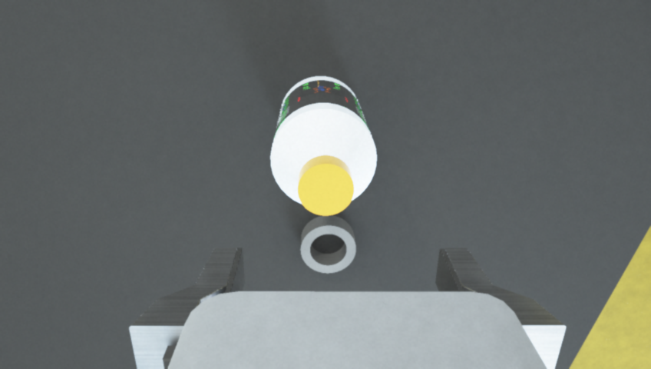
What is the distance between the camera and the bottle @ (322, 146)? Use cm.
25.8 cm
Depth reading at the point at (576, 233)? Use cm.
42.7 cm
Tell me the distance from the viewpoint to the point at (337, 93). Use cm.
31.6 cm
Under 17 cm from the camera, the point at (629, 228)? Write 1 for yes and 0 for no.
0
